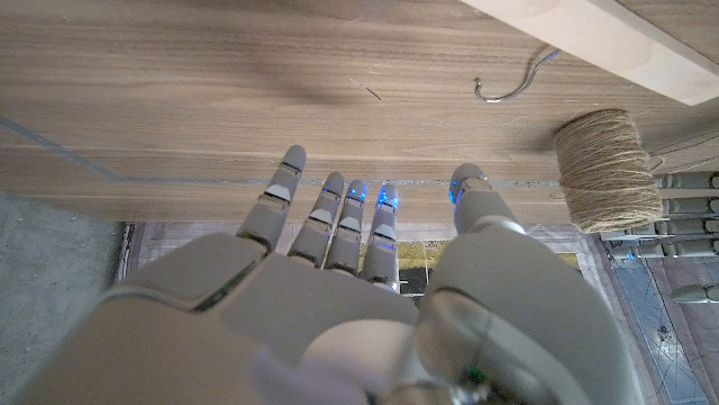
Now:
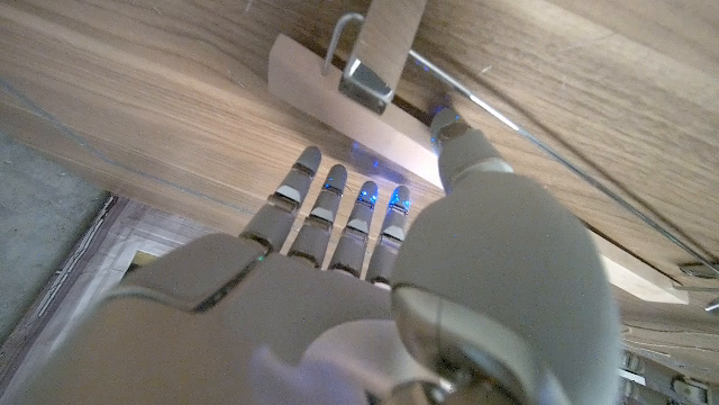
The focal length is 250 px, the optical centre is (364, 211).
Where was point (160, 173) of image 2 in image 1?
[172, 171]
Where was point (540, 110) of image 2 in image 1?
out of view
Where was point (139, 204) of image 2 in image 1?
[156, 223]
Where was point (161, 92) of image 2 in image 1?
[163, 47]
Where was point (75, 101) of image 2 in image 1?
[72, 107]
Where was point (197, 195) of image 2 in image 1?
[213, 182]
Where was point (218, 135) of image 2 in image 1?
[230, 83]
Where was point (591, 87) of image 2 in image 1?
out of view
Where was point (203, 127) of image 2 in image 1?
[213, 79]
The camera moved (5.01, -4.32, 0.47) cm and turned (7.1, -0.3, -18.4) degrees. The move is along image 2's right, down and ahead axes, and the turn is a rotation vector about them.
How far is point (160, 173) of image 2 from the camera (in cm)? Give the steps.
In image 1: (172, 171)
Lens distortion: small
With the camera's turn undone = (172, 171) rotated by (-7.1, 0.3, 18.4) degrees = (196, 146)
Shift in x = 196 - 160 = 36 px
Pixels from centre = 196 - 364 = -168 px
Depth = (focal length * move right - pixels from centre * move ahead) / shift = (250 * 5.01 - (-168) * 0.47) / 36 = (1252.5 - (-78.96)) / 36 = 1331.46 / 36 = 37.0 cm
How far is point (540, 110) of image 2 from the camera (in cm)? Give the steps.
In image 1: out of view, so can't triangulate
Depth ~ 11.6 cm
